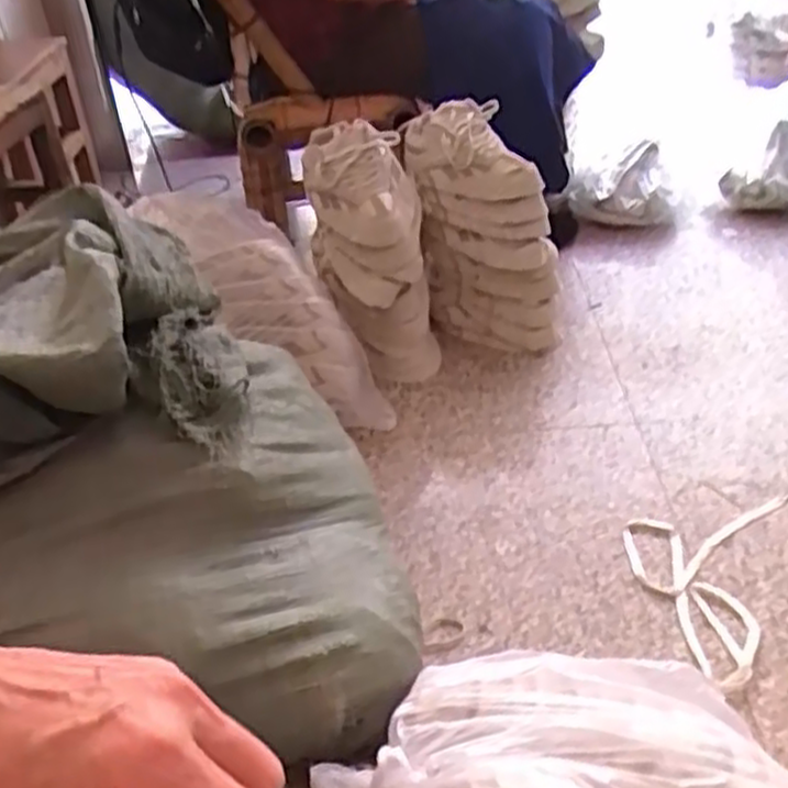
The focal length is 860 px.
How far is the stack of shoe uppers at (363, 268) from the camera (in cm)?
129.5
